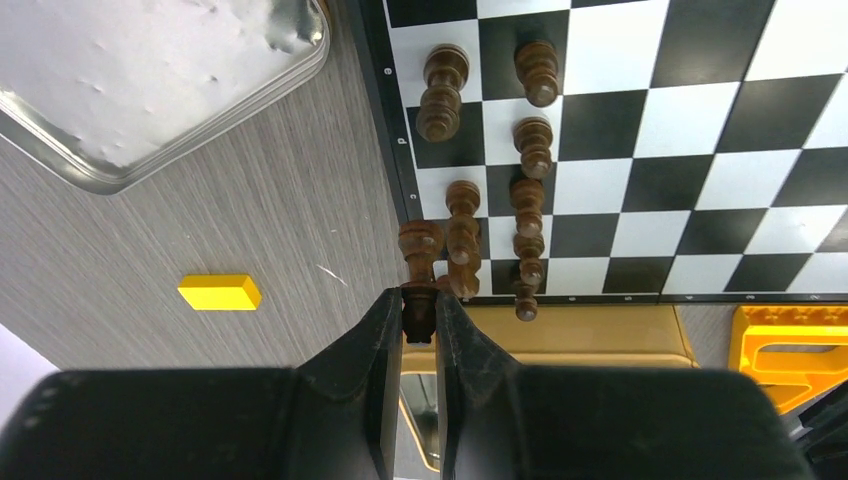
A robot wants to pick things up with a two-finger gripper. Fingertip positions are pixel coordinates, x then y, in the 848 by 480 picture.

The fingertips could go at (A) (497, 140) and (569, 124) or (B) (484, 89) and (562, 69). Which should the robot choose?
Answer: A

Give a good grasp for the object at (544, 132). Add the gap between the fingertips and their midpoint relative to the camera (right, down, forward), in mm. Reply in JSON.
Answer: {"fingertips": [[478, 163], [594, 113]], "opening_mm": 50, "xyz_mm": [45, -42, 177]}

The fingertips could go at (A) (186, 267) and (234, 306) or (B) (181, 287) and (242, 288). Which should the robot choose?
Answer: A

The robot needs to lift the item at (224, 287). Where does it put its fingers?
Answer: [[215, 261], [255, 312]]

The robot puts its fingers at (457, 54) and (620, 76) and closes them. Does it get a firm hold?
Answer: No

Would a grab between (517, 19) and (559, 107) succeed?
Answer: Yes

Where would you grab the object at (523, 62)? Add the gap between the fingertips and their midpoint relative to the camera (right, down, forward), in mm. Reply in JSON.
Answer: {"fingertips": [[493, 66], [581, 74]], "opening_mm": 32, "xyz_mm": [42, -62, 156]}

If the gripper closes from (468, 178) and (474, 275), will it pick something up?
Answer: Yes

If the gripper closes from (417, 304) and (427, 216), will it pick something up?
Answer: No

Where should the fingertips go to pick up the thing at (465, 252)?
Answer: [[431, 229], [500, 229]]

